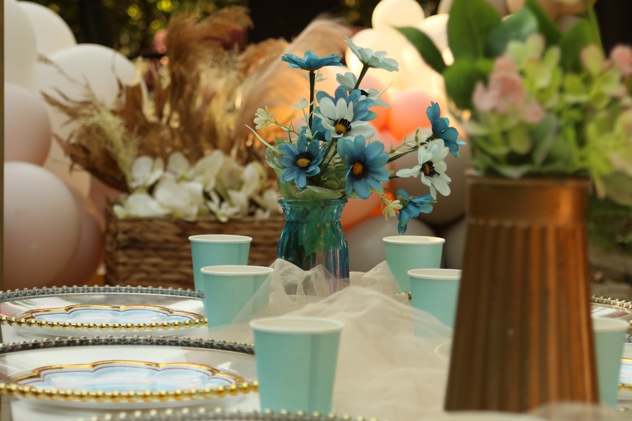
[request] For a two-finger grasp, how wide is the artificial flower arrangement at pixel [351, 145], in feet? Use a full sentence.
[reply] The artificial flower arrangement at pixel [351, 145] is roughly 0.7 feet across.
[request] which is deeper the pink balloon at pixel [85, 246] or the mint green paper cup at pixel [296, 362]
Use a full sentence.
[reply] Given the pink balloon at pixel [85, 246] and the mint green paper cup at pixel [296, 362], the farther one from the lens is the pink balloon.
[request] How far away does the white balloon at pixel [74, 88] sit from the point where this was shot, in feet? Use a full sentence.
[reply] The distance from the camera to the white balloon at pixel [74, 88] is 8.0 feet.
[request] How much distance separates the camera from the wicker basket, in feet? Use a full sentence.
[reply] From the lens, the wicker basket is about 7.1 feet away.
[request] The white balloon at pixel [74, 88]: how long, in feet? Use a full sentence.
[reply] The span of the white balloon at pixel [74, 88] along its longest direction is 0.9 feet.
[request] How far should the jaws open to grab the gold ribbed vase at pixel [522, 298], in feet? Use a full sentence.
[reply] The gold ribbed vase at pixel [522, 298] is approximately 0.3 feet in width.
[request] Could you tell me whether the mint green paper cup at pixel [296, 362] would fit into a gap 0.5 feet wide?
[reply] Yes
